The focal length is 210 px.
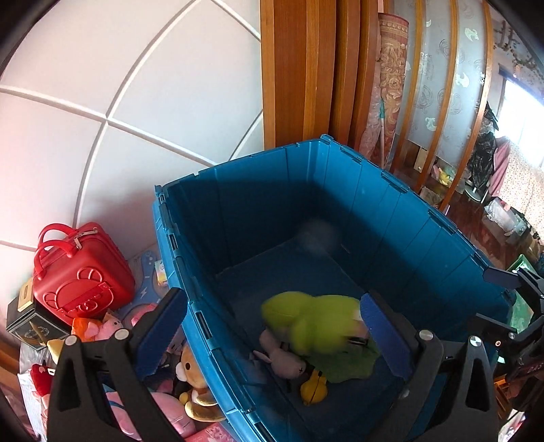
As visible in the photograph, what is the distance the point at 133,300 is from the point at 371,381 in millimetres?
654

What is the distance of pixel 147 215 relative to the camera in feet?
1.873

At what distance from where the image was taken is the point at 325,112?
58.1 centimetres

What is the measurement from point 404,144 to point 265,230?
113.1 centimetres

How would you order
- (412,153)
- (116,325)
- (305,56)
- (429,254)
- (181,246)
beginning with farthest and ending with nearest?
(412,153), (305,56), (116,325), (429,254), (181,246)

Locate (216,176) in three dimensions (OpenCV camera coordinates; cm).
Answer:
(-10.9, -10.6, 39.3)

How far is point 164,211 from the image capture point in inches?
11.24

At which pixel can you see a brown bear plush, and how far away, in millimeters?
(192, 371), 297 millimeters

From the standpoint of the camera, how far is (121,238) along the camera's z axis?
0.540 meters

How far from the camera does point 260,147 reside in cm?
71.1

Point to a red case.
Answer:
(82, 272)

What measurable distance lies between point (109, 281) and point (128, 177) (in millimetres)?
279

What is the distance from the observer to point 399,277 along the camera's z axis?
38.8 cm

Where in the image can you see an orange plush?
(82, 328)

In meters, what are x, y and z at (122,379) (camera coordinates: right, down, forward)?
(-0.047, 0.047, 0.040)

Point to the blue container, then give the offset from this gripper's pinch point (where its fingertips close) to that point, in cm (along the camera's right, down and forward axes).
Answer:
(401, 218), offset (25.1, -5.9, 21.6)

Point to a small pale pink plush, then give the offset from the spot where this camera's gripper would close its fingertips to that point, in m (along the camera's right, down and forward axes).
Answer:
(286, 360), offset (0.029, 0.220, 0.221)

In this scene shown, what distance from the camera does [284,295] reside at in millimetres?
377

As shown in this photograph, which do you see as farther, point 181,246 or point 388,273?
point 388,273

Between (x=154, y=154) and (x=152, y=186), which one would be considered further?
(x=152, y=186)

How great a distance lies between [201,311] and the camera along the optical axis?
0.186m

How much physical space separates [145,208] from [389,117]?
1.131 metres
